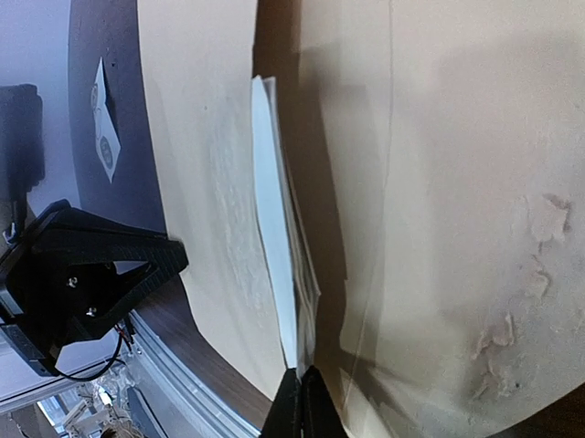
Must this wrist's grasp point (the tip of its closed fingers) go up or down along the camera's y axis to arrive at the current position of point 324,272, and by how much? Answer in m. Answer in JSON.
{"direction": "up", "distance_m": 0.037}

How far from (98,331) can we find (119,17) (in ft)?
0.779

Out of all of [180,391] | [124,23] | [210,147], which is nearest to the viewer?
[210,147]

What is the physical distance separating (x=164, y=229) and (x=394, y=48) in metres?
0.172

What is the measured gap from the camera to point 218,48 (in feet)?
0.330

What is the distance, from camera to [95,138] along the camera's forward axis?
288mm

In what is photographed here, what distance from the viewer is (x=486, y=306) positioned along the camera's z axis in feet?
0.211

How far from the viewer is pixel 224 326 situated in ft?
0.514

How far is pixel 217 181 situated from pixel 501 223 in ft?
0.328

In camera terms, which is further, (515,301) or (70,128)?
(70,128)

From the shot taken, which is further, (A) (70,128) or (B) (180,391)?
(A) (70,128)

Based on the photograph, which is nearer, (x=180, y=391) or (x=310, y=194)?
(x=310, y=194)

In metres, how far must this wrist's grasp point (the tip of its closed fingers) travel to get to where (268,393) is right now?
0.073

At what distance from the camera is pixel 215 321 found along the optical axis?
0.536ft

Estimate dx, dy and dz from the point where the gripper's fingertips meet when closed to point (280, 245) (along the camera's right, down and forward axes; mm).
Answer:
(-7, -46, 0)

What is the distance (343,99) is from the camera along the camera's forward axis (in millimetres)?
79

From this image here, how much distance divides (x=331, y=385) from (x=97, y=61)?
0.354 metres

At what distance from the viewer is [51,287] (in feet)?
0.387

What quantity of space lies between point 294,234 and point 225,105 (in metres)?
0.054

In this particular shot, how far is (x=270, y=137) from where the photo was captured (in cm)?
8.5

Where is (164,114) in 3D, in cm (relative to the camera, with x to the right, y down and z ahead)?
(-6.9, -5.3, 14.6)

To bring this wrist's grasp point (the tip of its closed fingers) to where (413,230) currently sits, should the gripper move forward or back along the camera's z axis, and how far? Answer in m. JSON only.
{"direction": "back", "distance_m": 0.018}

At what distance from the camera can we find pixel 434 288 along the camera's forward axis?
0.073 meters

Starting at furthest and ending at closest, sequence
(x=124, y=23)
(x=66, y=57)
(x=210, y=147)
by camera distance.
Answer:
1. (x=66, y=57)
2. (x=124, y=23)
3. (x=210, y=147)

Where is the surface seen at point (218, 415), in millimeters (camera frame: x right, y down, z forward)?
(-67, 171, 223)

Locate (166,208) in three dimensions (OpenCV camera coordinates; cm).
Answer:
(-7.5, -0.5, 16.8)
